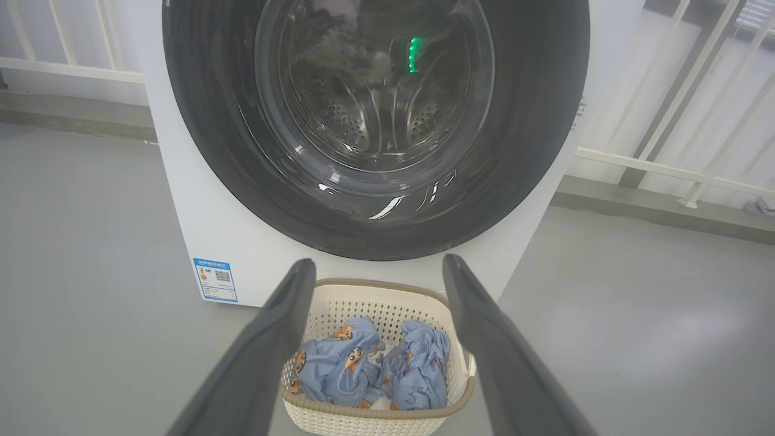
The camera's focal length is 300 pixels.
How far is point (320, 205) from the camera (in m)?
0.446
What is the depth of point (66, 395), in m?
0.442
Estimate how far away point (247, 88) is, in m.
0.381
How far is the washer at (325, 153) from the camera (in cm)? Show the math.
Physical size ≈ 60.4 cm
Edges: (161, 153), (572, 153)
Apparent size = 572 - 161 = 411 px
Depth = focal length × physical size / apparent size = 300 × 60.4 / 411 = 44.1 cm
